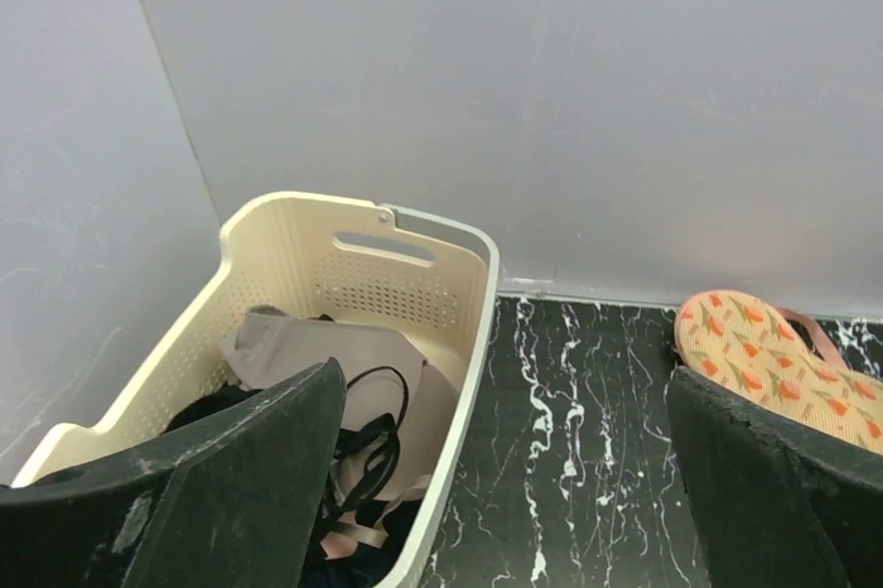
[INFO] TCP approach offset of the basket at 464,297 (cm): 30.1
